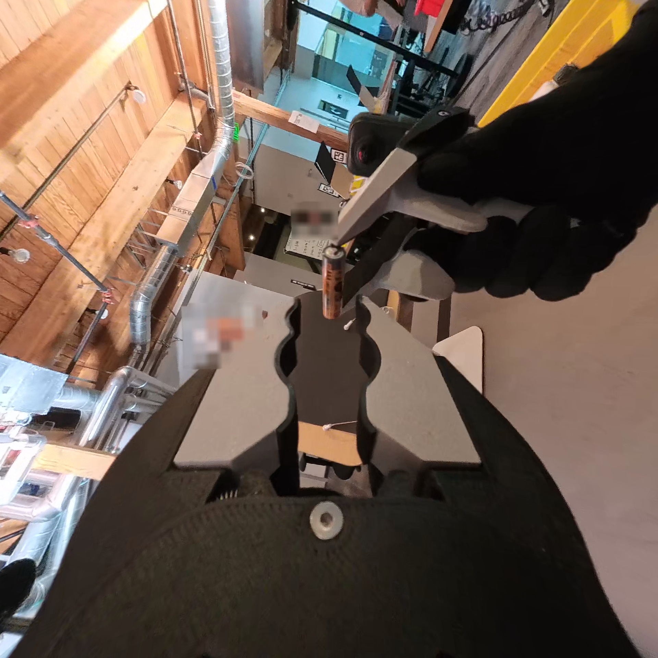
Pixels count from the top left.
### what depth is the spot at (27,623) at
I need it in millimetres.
1148 mm.

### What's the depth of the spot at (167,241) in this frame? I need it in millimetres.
3316 mm.

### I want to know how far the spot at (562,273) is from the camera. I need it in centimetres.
15.2 cm.

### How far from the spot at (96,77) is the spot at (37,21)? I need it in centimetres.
42.1 cm.

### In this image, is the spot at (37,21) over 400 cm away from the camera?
No.

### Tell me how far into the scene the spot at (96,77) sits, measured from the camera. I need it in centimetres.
223.1 cm.

